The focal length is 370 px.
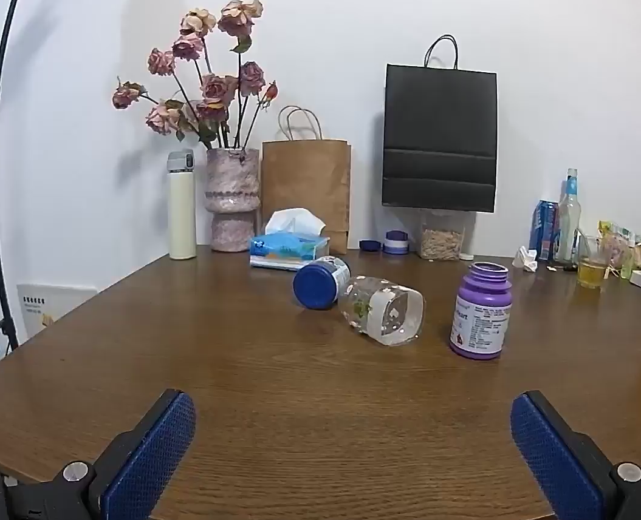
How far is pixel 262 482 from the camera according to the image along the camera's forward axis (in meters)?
0.209

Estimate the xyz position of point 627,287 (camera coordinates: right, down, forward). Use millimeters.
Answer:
(715, 54, 658)

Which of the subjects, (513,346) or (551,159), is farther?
(551,159)

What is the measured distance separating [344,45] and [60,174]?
89.9cm

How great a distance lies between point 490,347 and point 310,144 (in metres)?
0.623

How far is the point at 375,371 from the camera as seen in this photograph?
13.92 inches

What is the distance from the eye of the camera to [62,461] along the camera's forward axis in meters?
0.196

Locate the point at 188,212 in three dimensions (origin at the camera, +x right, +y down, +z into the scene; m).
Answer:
(-0.282, -0.104, 0.759)

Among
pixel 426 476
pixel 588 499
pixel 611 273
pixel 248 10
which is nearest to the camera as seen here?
pixel 588 499

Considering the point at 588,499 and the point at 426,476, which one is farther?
the point at 426,476

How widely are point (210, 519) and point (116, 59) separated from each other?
1120 mm

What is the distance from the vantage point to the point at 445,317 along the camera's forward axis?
1.625ft

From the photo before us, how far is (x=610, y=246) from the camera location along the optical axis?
0.792 m

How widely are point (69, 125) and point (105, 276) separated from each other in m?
0.483

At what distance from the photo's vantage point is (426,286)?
0.627 m

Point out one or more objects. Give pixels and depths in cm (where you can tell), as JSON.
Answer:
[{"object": "tissue box", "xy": [288, 245], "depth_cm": 69.1}, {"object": "blue-lidded jar", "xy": [321, 283], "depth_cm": 49.8}, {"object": "purple bottle", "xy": [480, 312], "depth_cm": 36.1}, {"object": "brown table", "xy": [294, 412], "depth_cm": 28.7}, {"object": "black bag", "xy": [439, 138], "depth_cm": 74.1}, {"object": "clear glass cup", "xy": [384, 309]}]

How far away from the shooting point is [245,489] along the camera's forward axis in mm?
202

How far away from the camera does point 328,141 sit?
0.830 m
